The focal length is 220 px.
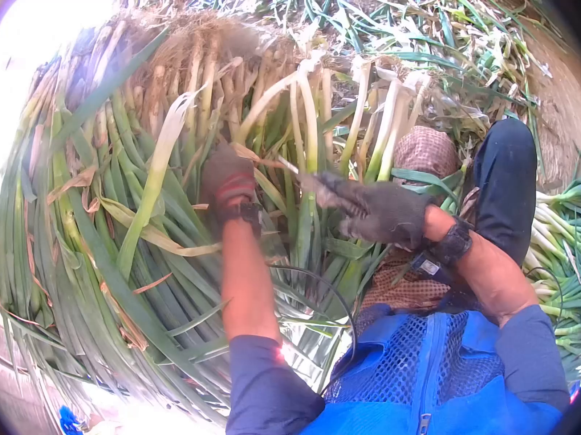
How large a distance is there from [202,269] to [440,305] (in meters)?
0.41

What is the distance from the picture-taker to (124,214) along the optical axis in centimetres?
24.8

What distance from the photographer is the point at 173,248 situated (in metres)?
0.29

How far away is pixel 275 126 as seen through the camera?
19.99 inches

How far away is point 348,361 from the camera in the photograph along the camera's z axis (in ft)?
0.93

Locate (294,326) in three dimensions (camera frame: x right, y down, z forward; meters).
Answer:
(0.013, 0.290, 0.538)

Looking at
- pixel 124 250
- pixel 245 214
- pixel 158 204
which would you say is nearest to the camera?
pixel 124 250

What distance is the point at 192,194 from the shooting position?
0.40 meters

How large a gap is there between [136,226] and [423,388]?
400mm

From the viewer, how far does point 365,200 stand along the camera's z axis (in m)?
0.28

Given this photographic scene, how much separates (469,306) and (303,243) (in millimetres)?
351

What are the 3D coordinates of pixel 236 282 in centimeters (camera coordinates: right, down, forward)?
(-7.5, 9.0, 29.4)

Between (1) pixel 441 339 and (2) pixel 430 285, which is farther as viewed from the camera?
(2) pixel 430 285

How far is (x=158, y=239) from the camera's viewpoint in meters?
0.28

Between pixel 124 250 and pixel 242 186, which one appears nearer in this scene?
pixel 124 250

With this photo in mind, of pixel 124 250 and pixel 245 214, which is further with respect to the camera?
pixel 245 214

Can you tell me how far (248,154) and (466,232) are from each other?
394mm

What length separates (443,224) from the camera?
22.1cm

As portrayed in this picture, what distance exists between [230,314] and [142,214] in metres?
0.18

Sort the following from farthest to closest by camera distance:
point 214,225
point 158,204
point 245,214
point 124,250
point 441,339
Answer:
point 214,225 → point 245,214 → point 158,204 → point 124,250 → point 441,339

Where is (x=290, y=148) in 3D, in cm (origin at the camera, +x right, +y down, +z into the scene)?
(0.0, -17.0, 52.7)

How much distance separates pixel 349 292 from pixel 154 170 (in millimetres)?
414

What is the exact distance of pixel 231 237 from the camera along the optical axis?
0.33 metres
